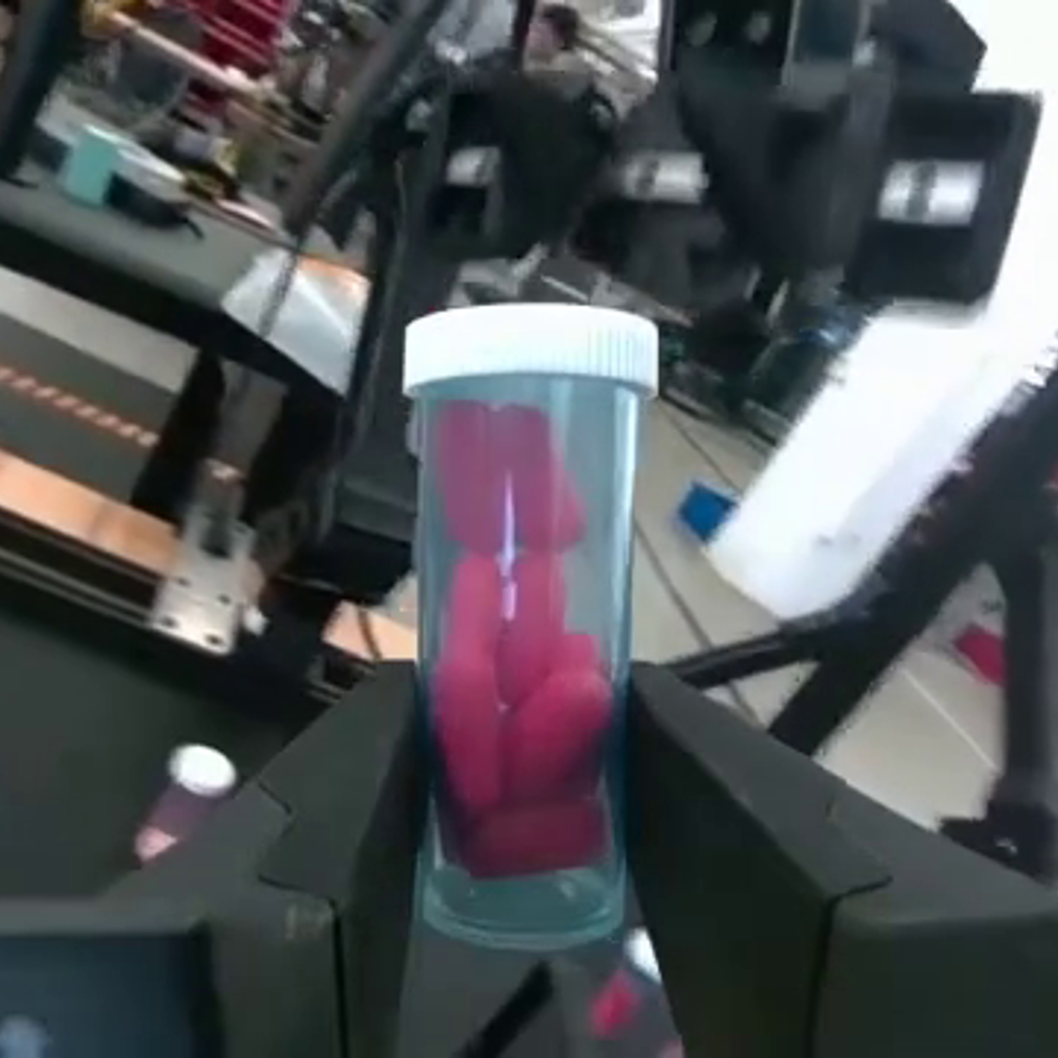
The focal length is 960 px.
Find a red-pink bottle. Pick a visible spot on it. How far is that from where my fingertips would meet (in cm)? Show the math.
Where the fingertips would meet: at (520, 704), depth ~ 11.0 cm
Red-pink bottle: at (518, 636), depth ~ 9.4 cm
Forward = object depth - fingertip depth = 9.4 - 11.0 = -1.6 cm
Right of the fingertips ~ -0.2 cm
Down from the fingertips ~ -0.9 cm
Total distance = sqrt(forward**2 + right**2 + down**2) = sqrt((-1.6)**2 + (-0.2)**2 + (-0.9)**2) = 1.8 cm
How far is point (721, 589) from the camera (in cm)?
446.7
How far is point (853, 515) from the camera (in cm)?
430.1
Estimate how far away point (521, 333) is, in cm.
9.3
